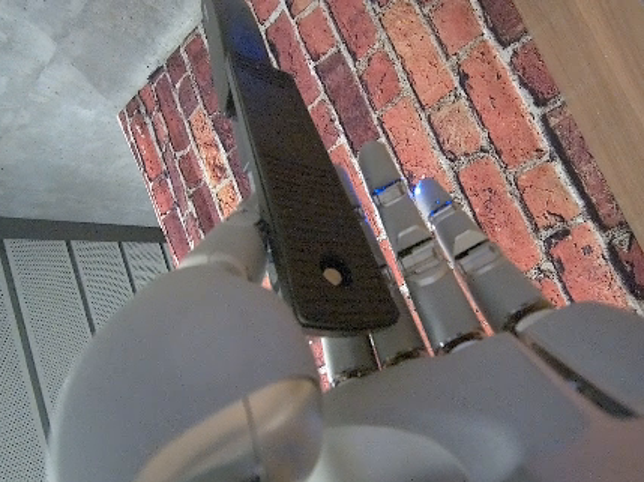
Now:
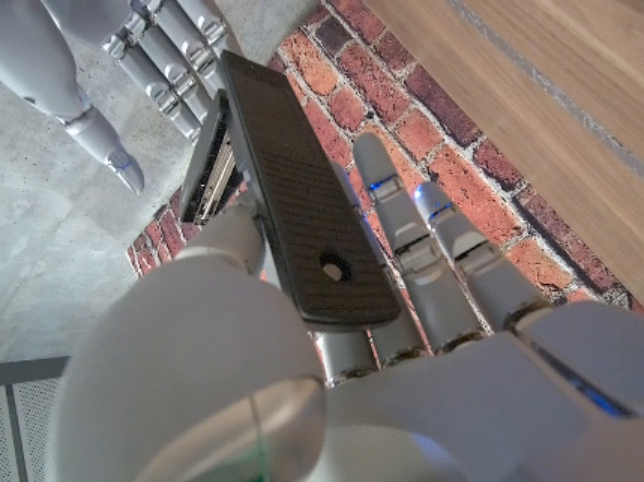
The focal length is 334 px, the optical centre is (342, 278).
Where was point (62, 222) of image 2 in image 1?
[45, 68]
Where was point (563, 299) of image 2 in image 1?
[566, 231]
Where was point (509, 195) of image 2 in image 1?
[539, 112]
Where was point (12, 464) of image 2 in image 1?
[9, 314]
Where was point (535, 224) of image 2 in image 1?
[558, 148]
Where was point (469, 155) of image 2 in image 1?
[506, 57]
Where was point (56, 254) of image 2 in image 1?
[40, 105]
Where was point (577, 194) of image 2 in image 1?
[615, 116]
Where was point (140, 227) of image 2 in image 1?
[133, 90]
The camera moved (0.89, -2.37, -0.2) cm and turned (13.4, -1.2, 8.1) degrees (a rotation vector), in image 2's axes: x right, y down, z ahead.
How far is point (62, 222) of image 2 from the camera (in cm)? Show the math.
In image 1: (45, 68)
Lens distortion: small, but non-square pixels can throw off triangulation
Depth ≈ 87.3 cm
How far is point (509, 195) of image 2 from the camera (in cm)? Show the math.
In image 1: (539, 112)
Lens distortion: small, but non-square pixels can throw off triangulation
Depth ≈ 53.2 cm
